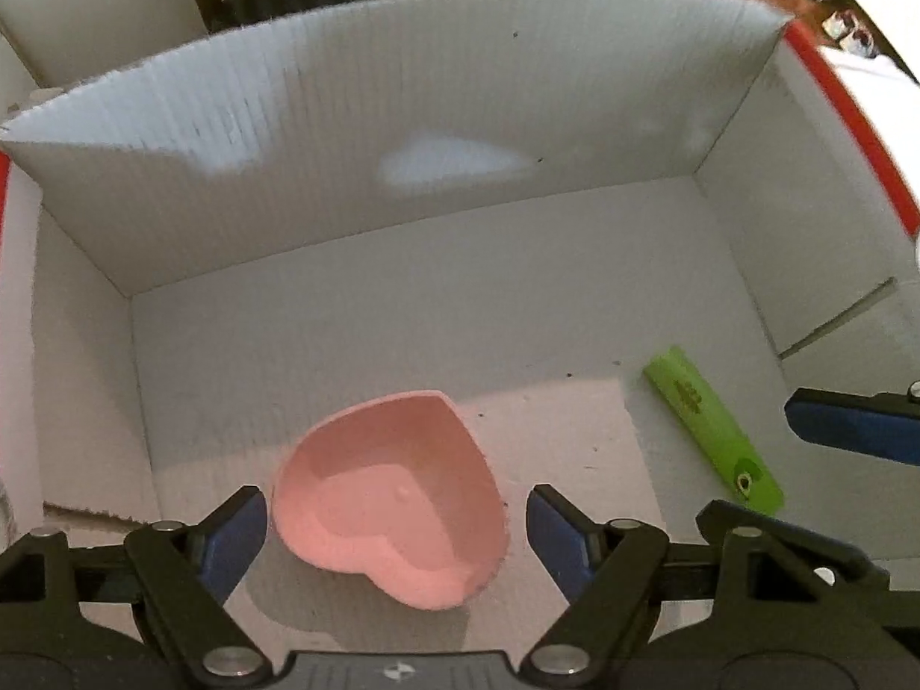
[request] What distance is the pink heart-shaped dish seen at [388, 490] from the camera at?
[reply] The picture puts the pink heart-shaped dish seen at [388, 490] at a depth of 0.184 m.
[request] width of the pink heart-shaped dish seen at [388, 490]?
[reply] The pink heart-shaped dish seen at [388, 490] is roughly 0.066 m across.
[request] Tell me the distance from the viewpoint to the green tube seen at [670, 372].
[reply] Along the camera's viewing axis, the green tube seen at [670, 372] is 0.193 m out.
